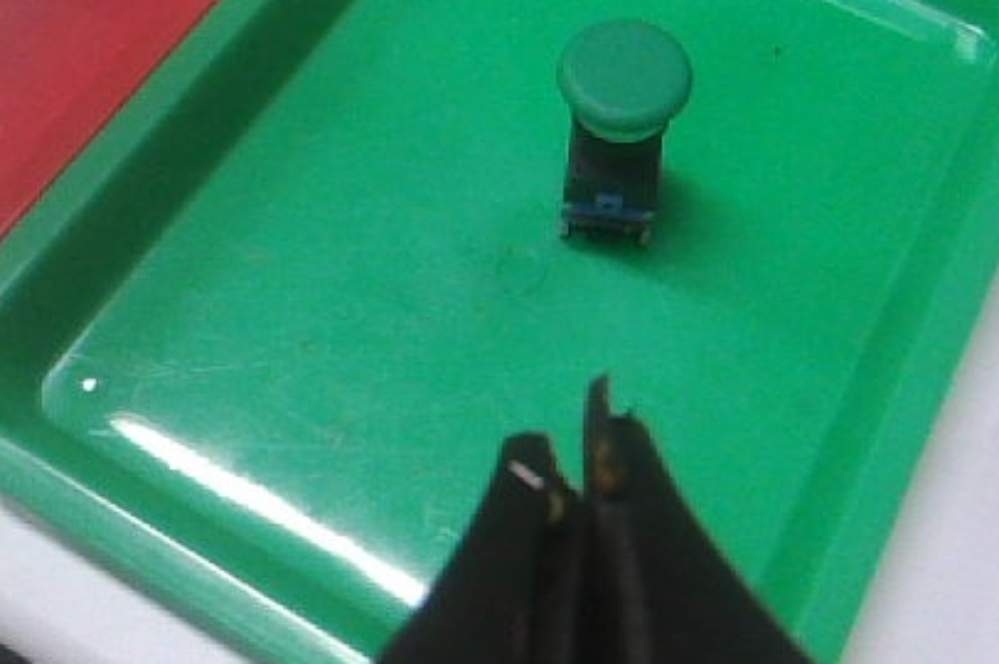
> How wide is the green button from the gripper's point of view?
Approximately 3.7 centimetres.
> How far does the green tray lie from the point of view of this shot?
Approximately 37.0 centimetres.
